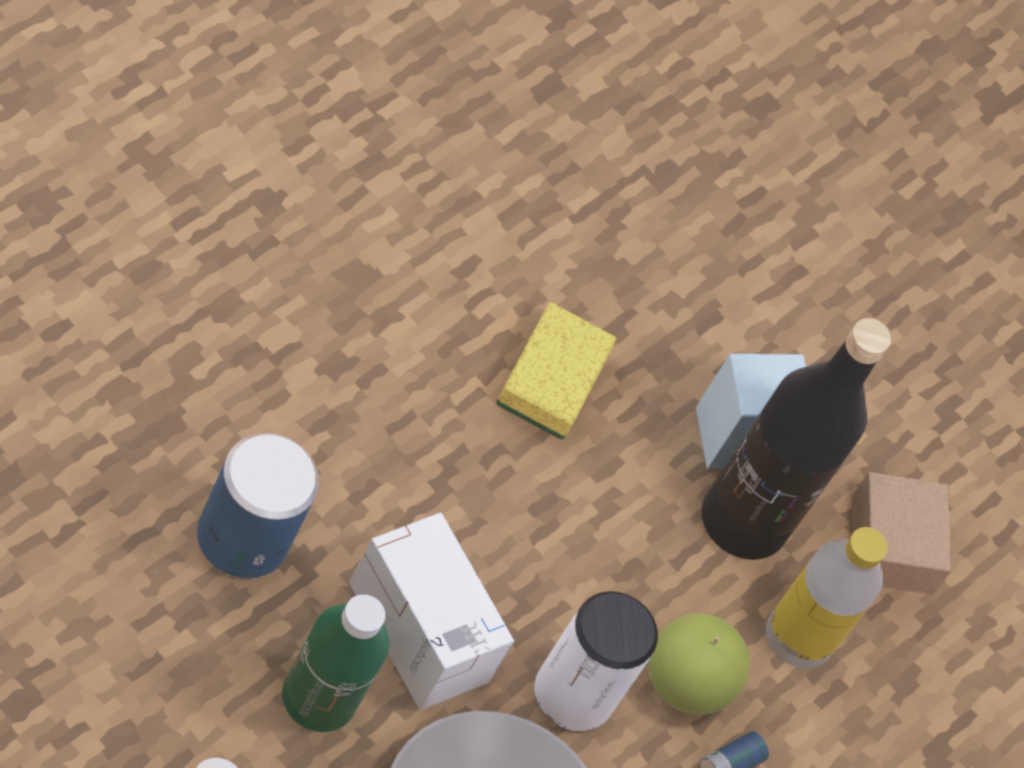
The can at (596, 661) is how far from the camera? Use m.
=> Around 3.09 meters.
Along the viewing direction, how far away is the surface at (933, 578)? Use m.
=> Around 3.32 meters.
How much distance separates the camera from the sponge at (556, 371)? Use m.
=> Around 3.32 meters.
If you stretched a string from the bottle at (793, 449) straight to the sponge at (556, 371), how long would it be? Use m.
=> Around 0.24 meters.
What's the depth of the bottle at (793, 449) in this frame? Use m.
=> Around 3.17 meters.
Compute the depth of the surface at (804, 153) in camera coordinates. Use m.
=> Around 3.53 meters.
